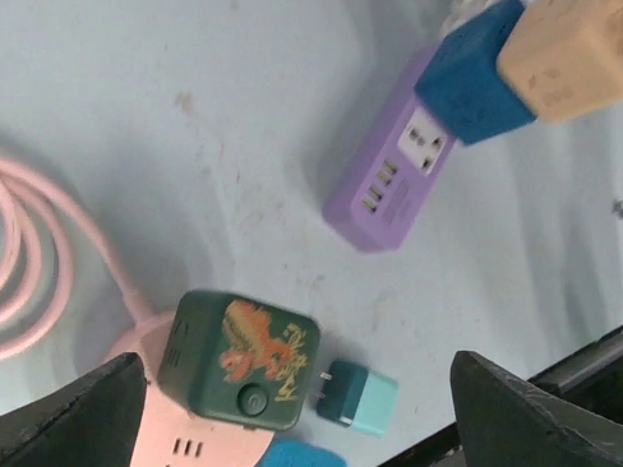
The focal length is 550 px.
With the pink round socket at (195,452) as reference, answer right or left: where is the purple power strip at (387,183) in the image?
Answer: right
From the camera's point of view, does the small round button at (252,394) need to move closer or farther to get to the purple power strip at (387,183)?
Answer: farther
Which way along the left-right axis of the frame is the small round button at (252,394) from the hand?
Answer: left
